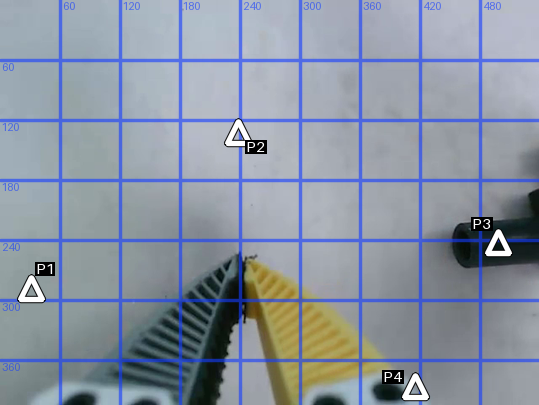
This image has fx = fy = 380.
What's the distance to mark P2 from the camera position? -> ~18 centimetres.
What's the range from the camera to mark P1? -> ~16 centimetres.
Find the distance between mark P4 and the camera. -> ~15 centimetres.
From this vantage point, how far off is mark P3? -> ~15 centimetres.
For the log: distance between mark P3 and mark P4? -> ~7 centimetres.
